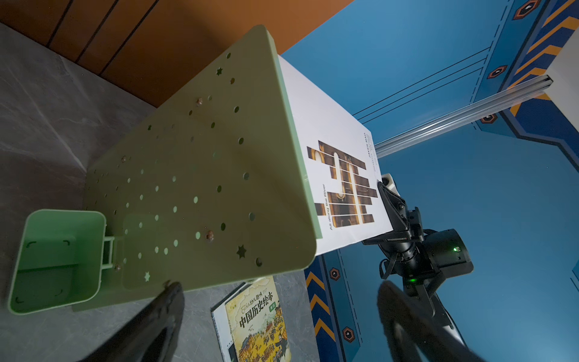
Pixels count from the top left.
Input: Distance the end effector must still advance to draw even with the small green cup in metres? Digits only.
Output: 0.129
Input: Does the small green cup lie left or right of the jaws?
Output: left
